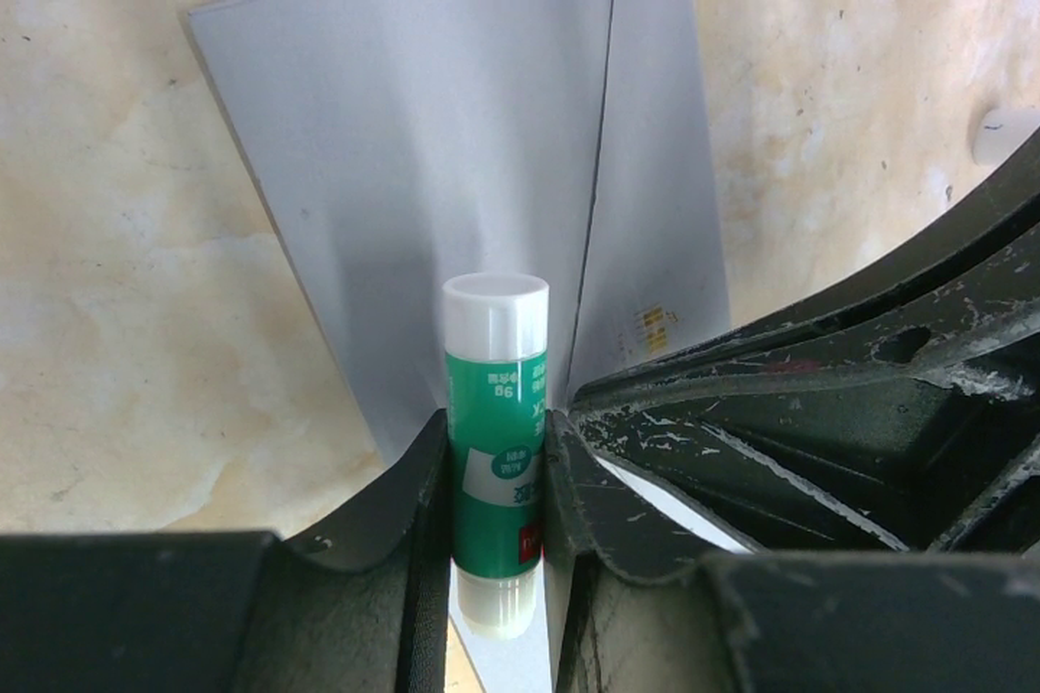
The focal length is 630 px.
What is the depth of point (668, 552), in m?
0.07
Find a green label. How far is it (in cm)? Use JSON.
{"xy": [496, 410], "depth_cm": 11.4}
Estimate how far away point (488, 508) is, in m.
0.12
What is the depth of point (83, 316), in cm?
11.2
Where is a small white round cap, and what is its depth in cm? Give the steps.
Location: (496, 303)
Endpoints: (442, 317), (546, 317)
Size in pixels = 546 − 442 = 104 px
Real size ≈ 1.9 cm
Distance = focal length × real size ÷ size in pixels = 630 × 1.9 ÷ 104 = 11.5 cm
